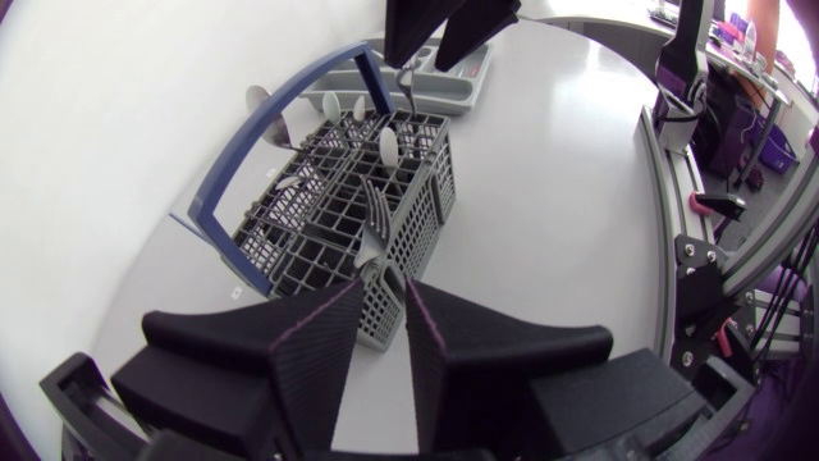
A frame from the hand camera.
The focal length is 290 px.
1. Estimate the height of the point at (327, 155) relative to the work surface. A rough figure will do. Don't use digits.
Twelve centimetres.
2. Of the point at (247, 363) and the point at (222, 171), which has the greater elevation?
The point at (247, 363).
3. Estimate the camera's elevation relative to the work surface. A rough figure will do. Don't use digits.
Twenty-nine centimetres.
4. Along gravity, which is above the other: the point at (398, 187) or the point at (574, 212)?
The point at (398, 187).
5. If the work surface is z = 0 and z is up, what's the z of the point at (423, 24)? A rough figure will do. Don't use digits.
Twenty-five centimetres.
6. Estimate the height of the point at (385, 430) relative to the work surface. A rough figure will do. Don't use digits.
Zero centimetres.
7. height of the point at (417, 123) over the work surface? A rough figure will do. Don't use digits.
Twelve centimetres.
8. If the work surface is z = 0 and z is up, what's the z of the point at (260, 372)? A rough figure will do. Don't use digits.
Twenty-five centimetres.
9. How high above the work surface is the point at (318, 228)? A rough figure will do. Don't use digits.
Twelve centimetres.
